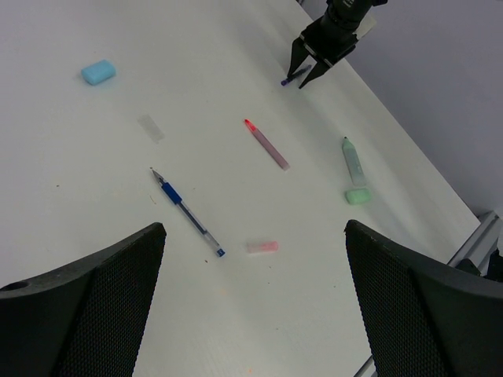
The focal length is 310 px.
If a card slides sideways across the lens and the blue pen at column 188, row 210 is still visible after the pink pen at column 267, row 146 is hidden, which side did the card come from, left or right?
Answer:
Right.
If someone pokes the left side of the pink cap at column 262, row 246 from the camera's perspective, does it slide closer or farther with respect to the light blue cap at column 99, row 71?
Answer:
Farther.
Were the pink pen at column 267, row 146 swapped with the blue pen at column 188, row 210, would the pink pen at column 267, row 146 move toward the left side of the frame?
Answer:
Yes.
Which way, left or right, should the view swing so the shot moves off the pink cap at column 262, row 246 and onto the light blue cap at column 99, row 71?
Answer:
Left.
